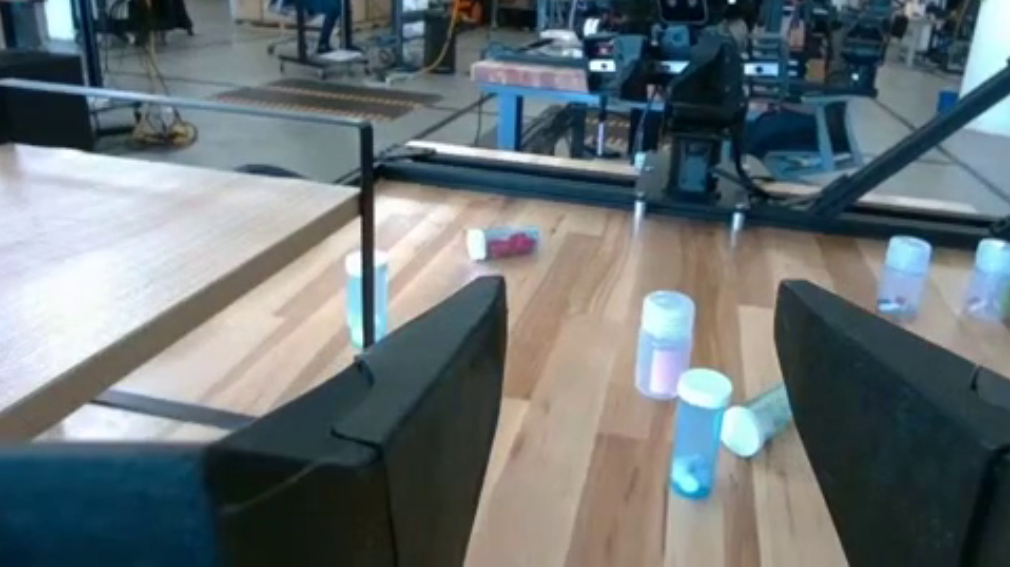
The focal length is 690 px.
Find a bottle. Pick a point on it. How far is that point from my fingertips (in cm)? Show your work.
Where the fingertips would meet: pixel (656, 312), depth ≈ 11.0 cm
Bottle: pixel (669, 310), depth ≈ 41.8 cm
Forward = object depth − fingertip depth = 41.8 − 11.0 = 30.8 cm
Right of the fingertips ≈ 3.7 cm
Down from the fingertips ≈ 5.3 cm
Total distance = √(forward² + right² + down²) = √(30.8² + 3.7² + 5.3²) = 31.5 cm
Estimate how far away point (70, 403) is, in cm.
17.5
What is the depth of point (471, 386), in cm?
8.2
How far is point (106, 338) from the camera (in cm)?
19.0
